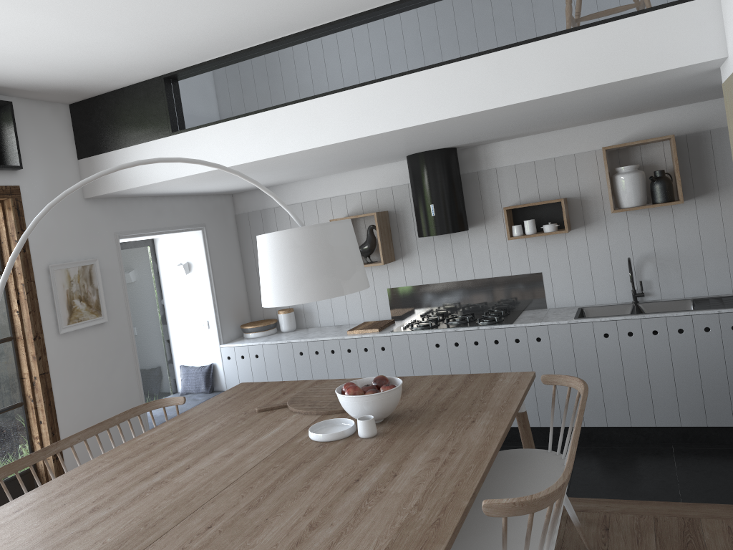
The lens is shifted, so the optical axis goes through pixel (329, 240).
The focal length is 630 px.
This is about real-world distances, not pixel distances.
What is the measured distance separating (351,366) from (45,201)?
2.68 m

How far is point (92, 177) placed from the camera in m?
2.28

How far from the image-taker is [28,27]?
3.06 m

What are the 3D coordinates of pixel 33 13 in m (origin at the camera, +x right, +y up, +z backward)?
(-1.37, 1.05, -2.91)

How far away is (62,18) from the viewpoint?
301 cm

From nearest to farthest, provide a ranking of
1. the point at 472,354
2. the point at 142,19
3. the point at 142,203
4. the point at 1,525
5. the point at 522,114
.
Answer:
1. the point at 1,525
2. the point at 142,19
3. the point at 522,114
4. the point at 472,354
5. the point at 142,203

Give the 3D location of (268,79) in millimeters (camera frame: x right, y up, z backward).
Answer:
(-392, 1011, -3968)

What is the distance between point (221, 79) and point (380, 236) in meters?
1.99

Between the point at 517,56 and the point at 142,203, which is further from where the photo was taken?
the point at 142,203

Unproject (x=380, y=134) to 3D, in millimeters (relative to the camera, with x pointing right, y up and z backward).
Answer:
(288, 613, -3634)

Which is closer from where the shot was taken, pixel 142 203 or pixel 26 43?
pixel 26 43

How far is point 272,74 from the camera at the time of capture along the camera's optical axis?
156 inches

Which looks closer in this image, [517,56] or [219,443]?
[219,443]

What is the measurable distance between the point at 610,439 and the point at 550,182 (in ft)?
6.42

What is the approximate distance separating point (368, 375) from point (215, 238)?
1966 mm

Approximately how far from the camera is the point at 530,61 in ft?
10.6

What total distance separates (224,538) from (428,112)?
237cm

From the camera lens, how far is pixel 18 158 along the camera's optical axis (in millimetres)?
4105

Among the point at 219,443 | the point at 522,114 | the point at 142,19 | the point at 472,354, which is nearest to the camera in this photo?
the point at 219,443

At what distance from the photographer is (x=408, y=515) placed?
1.94m

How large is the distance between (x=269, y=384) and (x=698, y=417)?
286cm

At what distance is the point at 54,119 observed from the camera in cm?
447

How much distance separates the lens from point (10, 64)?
3544mm
